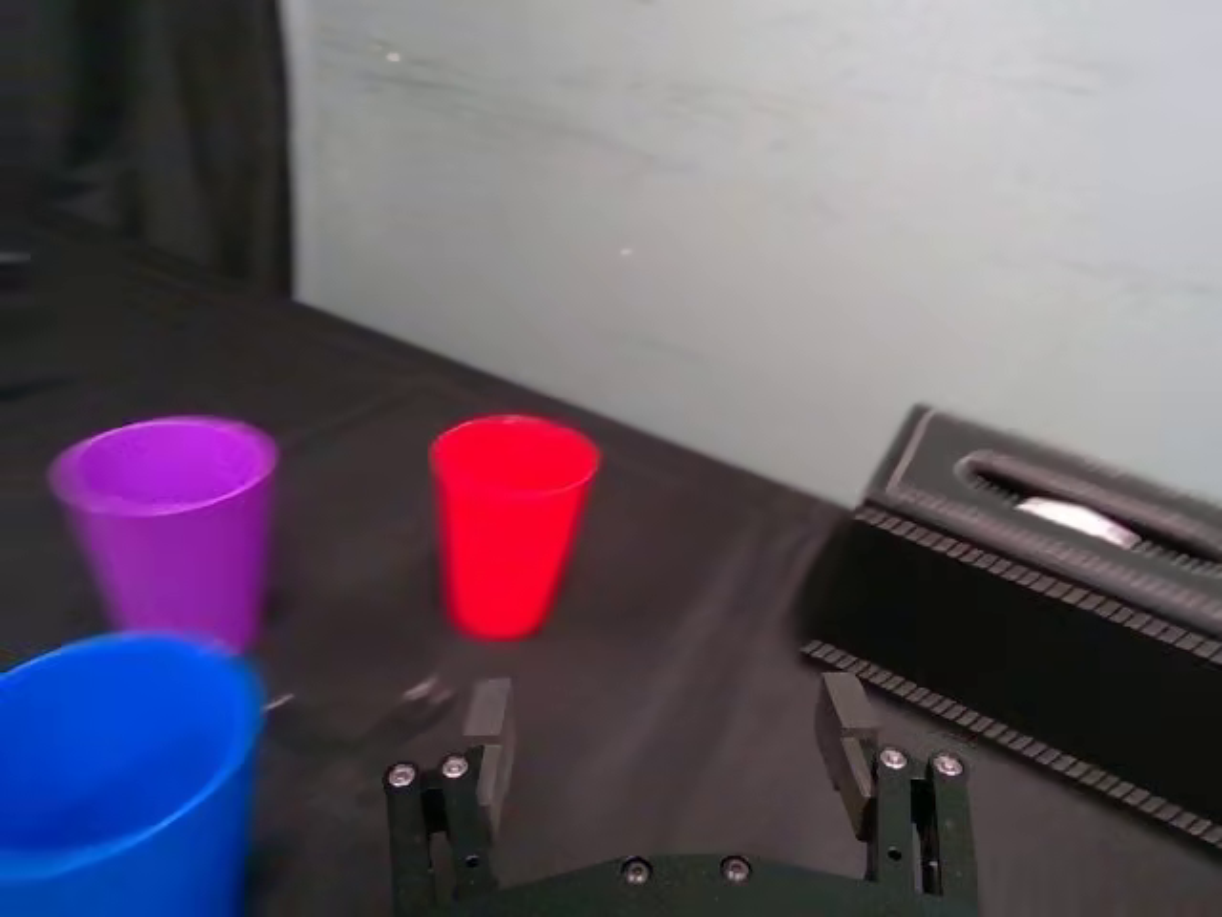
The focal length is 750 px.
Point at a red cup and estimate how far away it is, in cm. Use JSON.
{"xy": [506, 526], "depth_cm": 28.7}
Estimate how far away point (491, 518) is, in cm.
28.6
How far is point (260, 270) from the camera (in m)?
0.940
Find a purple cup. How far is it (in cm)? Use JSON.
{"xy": [168, 526], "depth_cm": 24.1}
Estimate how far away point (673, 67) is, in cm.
71.1
